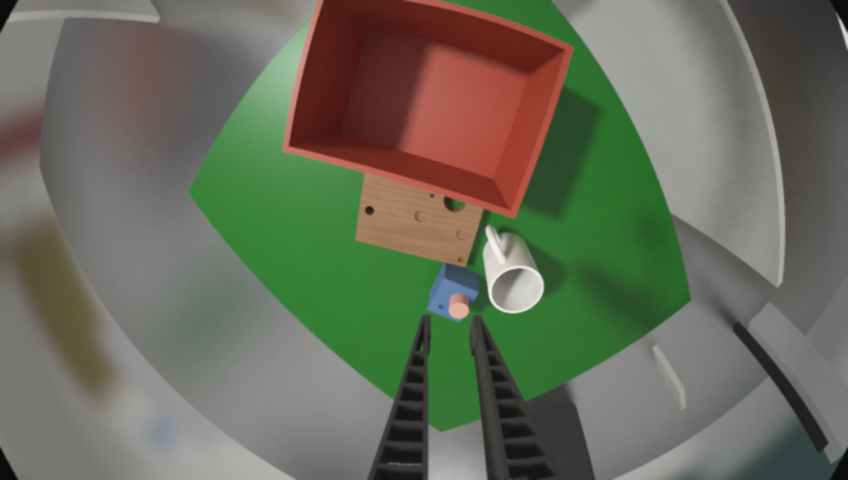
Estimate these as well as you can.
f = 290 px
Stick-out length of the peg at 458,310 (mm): 23 mm
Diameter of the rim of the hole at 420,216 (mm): 17 mm
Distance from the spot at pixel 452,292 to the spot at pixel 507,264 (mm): 100 mm
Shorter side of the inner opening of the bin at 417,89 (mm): 156 mm
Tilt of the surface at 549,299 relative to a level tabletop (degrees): 0 degrees
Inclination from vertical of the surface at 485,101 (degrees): 90 degrees
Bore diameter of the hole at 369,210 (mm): 14 mm
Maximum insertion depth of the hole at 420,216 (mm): 5 mm
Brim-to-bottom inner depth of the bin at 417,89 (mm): 139 mm
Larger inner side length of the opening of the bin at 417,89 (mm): 220 mm
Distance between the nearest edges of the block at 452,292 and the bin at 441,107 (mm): 134 mm
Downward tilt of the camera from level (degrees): 66 degrees
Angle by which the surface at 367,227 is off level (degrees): 0 degrees
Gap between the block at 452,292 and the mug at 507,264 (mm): 19 mm
